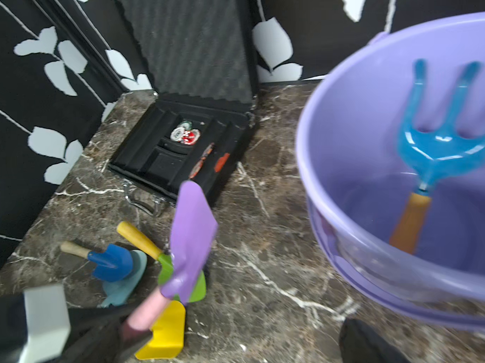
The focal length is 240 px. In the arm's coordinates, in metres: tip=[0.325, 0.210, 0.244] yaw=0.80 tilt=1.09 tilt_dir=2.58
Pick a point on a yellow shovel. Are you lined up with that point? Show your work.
Yellow shovel: at (166, 332)
Going straight down, the gripper lands at: (304, 352)
Error right in the image ≈ -0.184 m
Error up in the image ≈ 0.022 m
Image right, in the arm's axes = (cos(yaw), sin(yaw)) = (cos(0.80), sin(0.80)) = (0.697, 0.717)
Image up, in the arm's axes = (-sin(yaw), cos(yaw)) = (-0.717, 0.697)
Move = error right × image right + error up × image up = -0.184 × (0.697, 0.717) + 0.022 × (-0.717, 0.697) = (-0.144, -0.117) m
Goal = tip + move = (0.325, 0.210) + (-0.144, -0.117) = (0.181, 0.093) m
Length of the move = √((-0.144)² + (-0.117)²) = 0.186 m
Lined up (within 0.02 m)? 0.186 ≥ 0.02, so no
